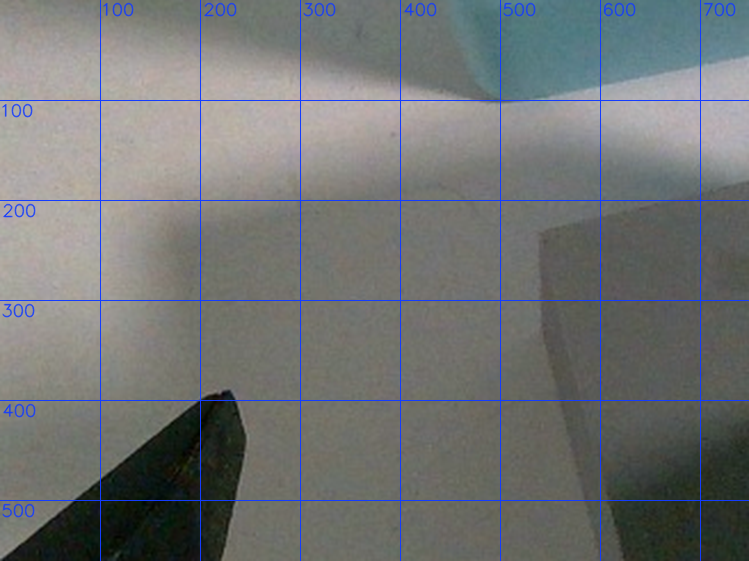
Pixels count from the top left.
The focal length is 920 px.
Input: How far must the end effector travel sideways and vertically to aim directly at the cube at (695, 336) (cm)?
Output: 1.4 centimetres to the right and 0.0 centimetres up.
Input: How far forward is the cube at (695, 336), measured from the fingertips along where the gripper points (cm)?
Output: 1.2 centimetres.
